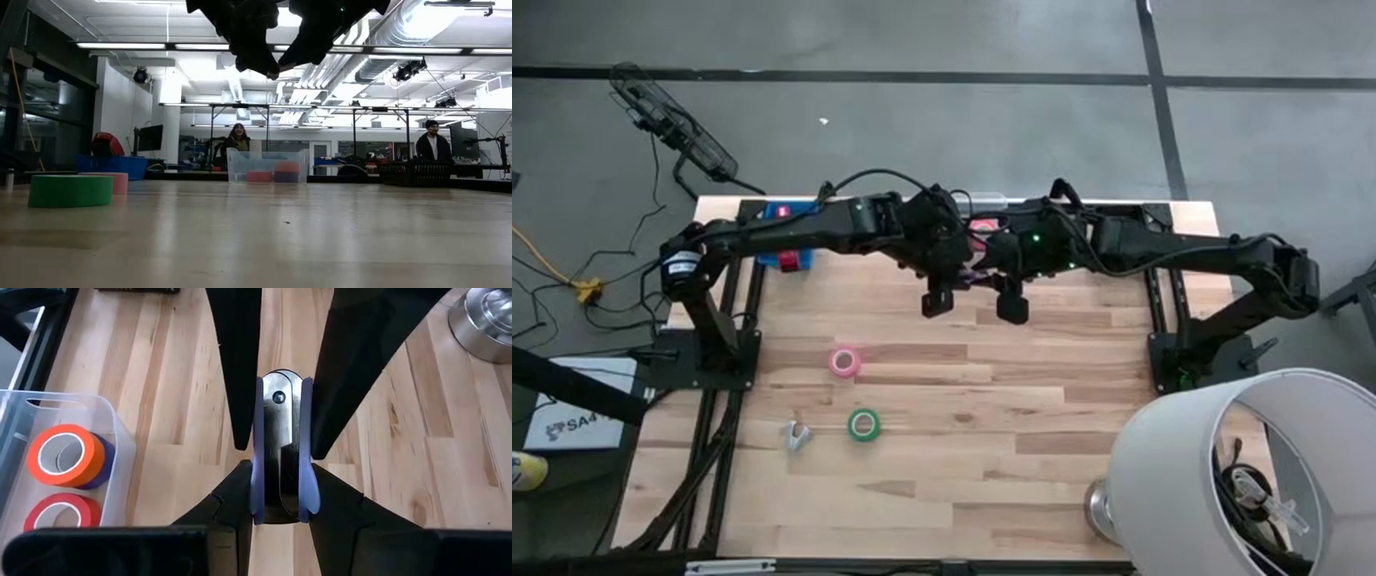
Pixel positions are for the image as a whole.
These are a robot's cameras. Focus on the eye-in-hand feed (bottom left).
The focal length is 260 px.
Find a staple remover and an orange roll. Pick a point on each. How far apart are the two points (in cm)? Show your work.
Staple remover: at (279, 448), depth ≈ 9.4 cm
Orange roll: at (69, 455), depth ≈ 26.5 cm
Difference across the image ≈ 20.4 cm
Depth difference = 26.5 - 9.4 = 17.1 cm
Straight-line distance = √(difference across the image² + depth difference²) = √(20.4² + 17.1²) = 26.6 cm
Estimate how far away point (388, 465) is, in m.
0.333
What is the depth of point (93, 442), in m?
0.260
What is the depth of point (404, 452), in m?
0.341
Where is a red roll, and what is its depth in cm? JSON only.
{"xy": [57, 509], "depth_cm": 26.5}
